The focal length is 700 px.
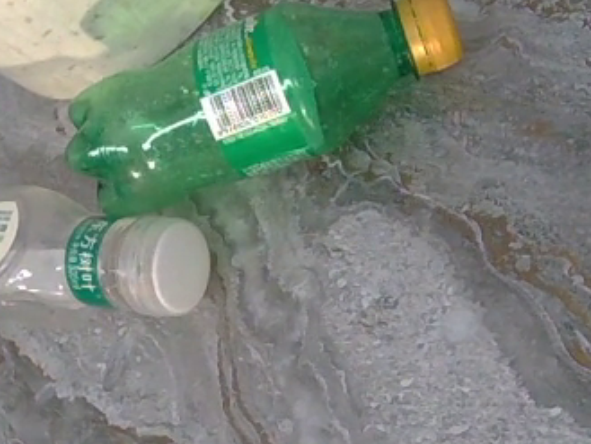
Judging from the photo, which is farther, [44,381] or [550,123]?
[44,381]

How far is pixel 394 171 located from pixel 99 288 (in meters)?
0.13

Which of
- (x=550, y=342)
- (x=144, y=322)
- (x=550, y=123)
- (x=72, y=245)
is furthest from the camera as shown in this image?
(x=144, y=322)

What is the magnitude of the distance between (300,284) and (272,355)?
3.0cm

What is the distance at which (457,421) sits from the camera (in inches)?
9.26

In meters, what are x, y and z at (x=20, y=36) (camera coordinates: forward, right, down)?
(0.333, -0.136, -0.092)

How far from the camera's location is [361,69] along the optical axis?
267 millimetres

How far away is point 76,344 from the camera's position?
329 millimetres

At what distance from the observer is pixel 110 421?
302 millimetres

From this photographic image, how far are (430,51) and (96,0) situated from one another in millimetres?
162

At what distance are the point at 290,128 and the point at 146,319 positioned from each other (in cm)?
11.4

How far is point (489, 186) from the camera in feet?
0.85

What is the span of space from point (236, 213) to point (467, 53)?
114mm

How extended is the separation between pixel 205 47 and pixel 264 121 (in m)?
0.04

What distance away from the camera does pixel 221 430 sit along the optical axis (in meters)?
0.28

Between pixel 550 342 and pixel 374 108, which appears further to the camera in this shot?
pixel 374 108

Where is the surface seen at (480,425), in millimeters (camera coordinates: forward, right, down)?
(232, 58, 64)

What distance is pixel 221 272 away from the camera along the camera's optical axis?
11.93 inches

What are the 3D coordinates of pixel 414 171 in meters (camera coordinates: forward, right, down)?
(0.276, 0.044, -0.019)

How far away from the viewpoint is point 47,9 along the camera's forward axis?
320 mm

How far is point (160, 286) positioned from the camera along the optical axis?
0.27 m

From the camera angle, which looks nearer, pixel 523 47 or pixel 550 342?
pixel 550 342

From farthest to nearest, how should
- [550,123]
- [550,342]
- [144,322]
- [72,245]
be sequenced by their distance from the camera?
1. [144,322]
2. [72,245]
3. [550,123]
4. [550,342]
